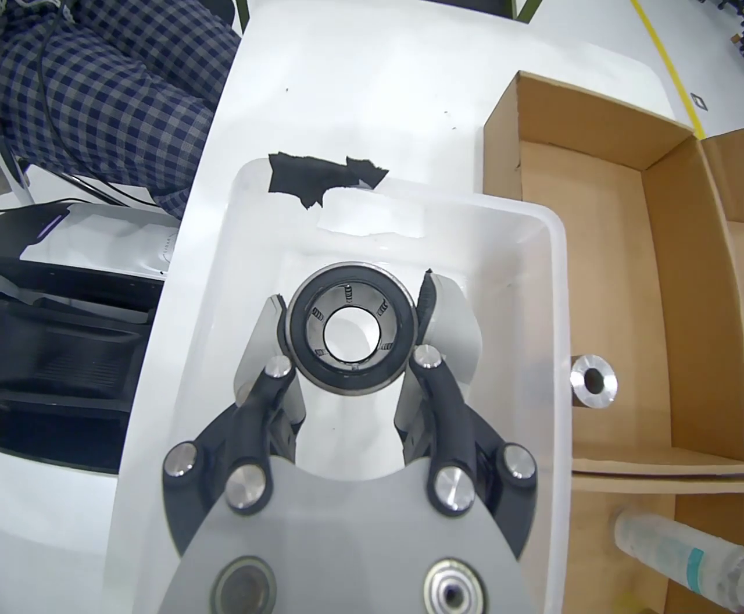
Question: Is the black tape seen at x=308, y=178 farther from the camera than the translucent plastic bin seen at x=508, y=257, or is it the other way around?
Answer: The translucent plastic bin

